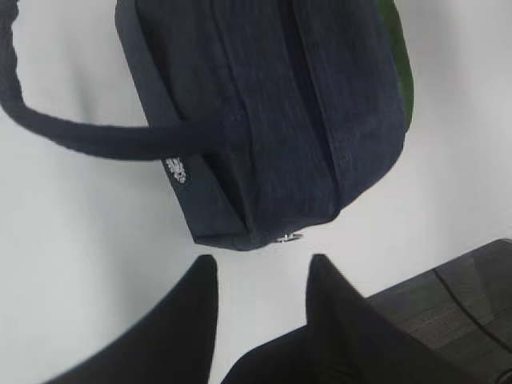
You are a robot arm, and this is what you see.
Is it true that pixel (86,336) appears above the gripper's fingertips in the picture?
No.
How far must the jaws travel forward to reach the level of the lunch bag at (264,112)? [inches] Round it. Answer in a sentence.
Looking down the gripper's axis, the fingertips are behind the lunch bag at (264,112) by 4 inches.
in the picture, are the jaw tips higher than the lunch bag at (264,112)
No.
